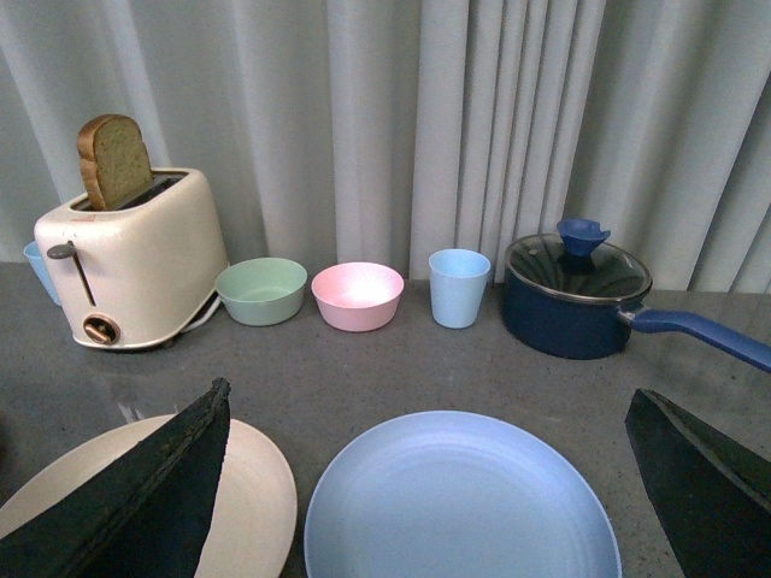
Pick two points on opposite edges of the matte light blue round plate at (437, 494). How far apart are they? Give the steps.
True span ≈ 21.4 cm
Edges: (313, 494), (594, 494)
Span in pixels = 594 − 313 = 281 px
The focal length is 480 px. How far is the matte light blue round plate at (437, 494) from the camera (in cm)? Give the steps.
Distance from the camera = focal length × true span ÷ span in pixels = 480 × 21.4 ÷ 281 = 36.6 cm
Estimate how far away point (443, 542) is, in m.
0.351
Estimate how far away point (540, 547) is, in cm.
34.8
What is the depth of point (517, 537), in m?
0.354
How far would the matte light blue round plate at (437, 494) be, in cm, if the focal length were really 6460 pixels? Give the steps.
Distance from the camera = focal length × true span ÷ span in pixels = 6460 × 21.4 ÷ 281 = 492.0 cm
